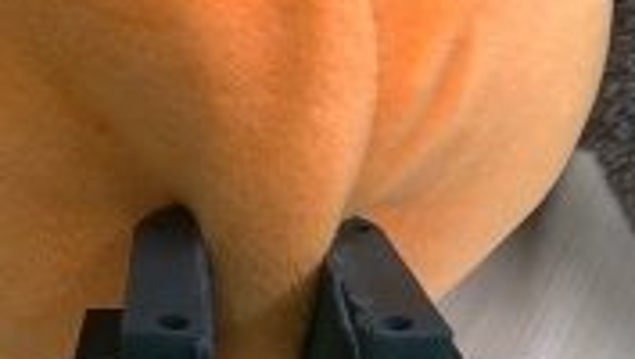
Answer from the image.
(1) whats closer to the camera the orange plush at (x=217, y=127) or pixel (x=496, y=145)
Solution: The orange plush at (x=217, y=127).
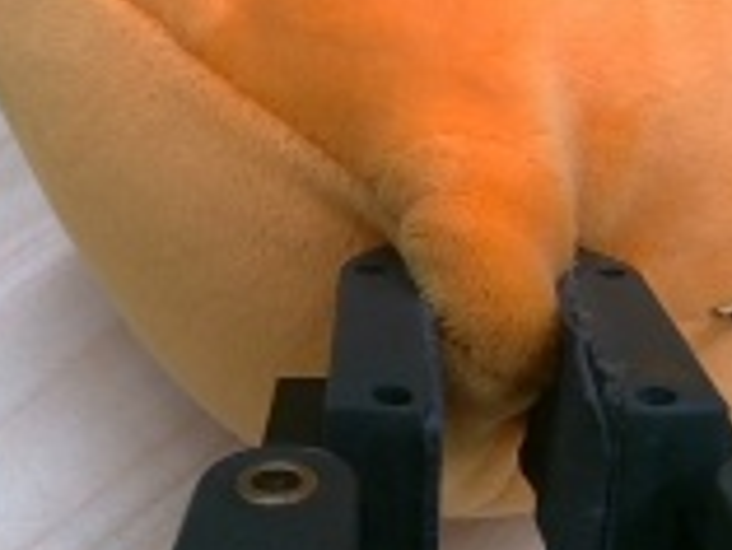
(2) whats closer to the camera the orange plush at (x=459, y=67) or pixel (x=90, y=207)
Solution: The orange plush at (x=459, y=67).
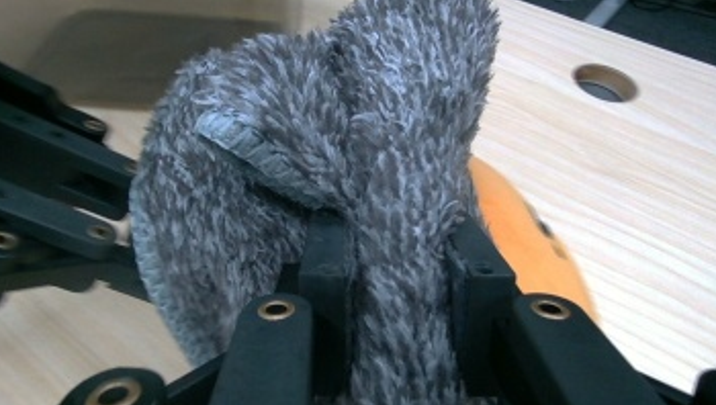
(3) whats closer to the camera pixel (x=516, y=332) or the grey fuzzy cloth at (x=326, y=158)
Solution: Pixel (x=516, y=332).
